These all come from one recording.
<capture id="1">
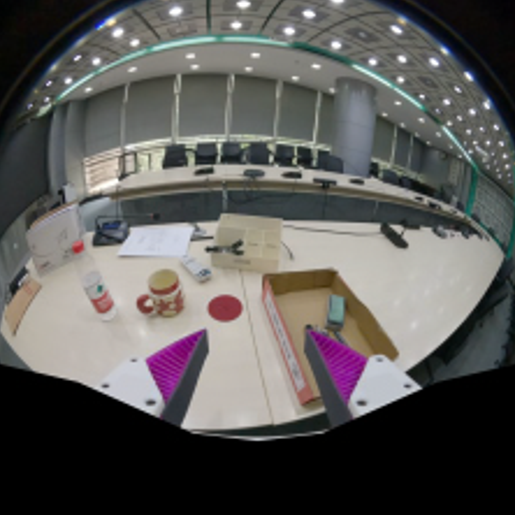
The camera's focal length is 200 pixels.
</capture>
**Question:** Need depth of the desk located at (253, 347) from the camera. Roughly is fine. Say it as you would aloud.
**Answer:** four hundred nineteen millimetres

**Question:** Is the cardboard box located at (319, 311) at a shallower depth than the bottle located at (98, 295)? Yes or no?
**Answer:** no

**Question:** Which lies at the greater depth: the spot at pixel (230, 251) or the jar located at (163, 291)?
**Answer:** the spot at pixel (230, 251)

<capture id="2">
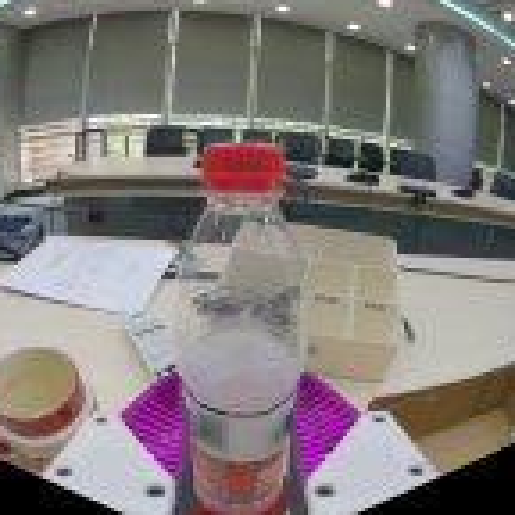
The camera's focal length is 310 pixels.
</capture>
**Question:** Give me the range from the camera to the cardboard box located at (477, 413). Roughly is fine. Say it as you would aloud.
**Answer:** two hundred forty-nine millimetres

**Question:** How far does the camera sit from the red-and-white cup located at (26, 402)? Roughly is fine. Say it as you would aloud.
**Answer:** one hundred forty-five millimetres

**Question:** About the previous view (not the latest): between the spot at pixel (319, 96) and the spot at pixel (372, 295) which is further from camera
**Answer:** the spot at pixel (319, 96)

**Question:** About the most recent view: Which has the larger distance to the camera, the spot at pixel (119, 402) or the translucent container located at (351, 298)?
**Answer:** the translucent container located at (351, 298)

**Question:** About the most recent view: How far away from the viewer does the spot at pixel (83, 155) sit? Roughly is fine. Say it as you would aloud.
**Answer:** four thousand two hundred forty-one millimetres

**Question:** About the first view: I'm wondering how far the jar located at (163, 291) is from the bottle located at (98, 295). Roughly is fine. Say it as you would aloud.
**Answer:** one hundred eighty-one millimetres

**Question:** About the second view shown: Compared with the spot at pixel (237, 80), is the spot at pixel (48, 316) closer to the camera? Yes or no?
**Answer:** yes

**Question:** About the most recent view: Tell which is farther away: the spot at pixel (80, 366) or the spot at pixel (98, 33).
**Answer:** the spot at pixel (98, 33)

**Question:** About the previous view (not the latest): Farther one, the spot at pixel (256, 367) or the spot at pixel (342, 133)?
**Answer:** the spot at pixel (342, 133)

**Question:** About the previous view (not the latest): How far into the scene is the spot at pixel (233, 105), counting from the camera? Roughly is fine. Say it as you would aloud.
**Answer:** four thousand eight millimetres

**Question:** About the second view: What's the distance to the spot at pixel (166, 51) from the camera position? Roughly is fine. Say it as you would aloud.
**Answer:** three thousand nine hundred sixty-nine millimetres

